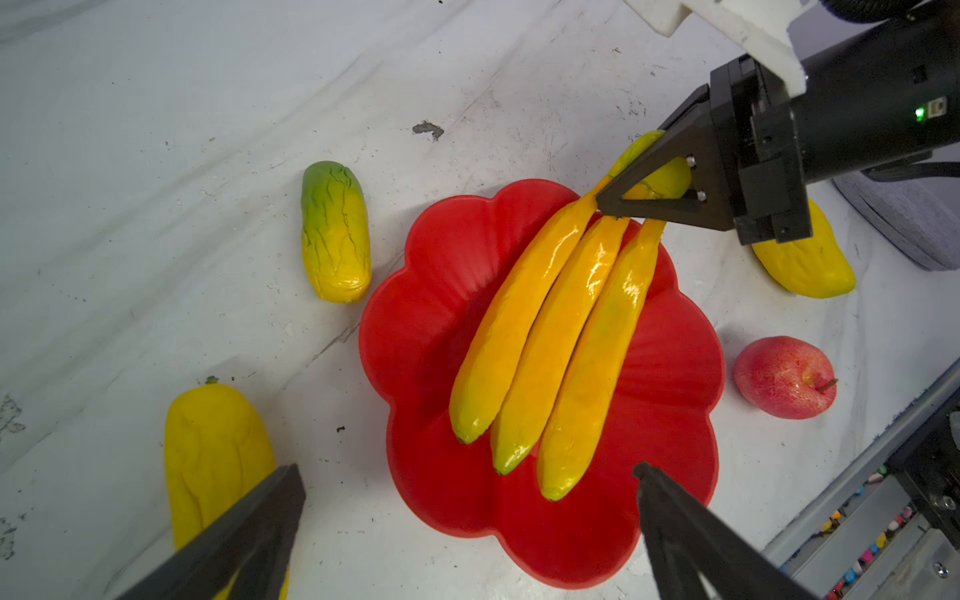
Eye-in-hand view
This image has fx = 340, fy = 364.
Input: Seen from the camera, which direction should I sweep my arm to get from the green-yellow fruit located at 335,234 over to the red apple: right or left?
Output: right
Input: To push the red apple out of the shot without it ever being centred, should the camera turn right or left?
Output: left
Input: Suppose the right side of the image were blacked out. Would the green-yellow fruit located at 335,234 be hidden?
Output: no
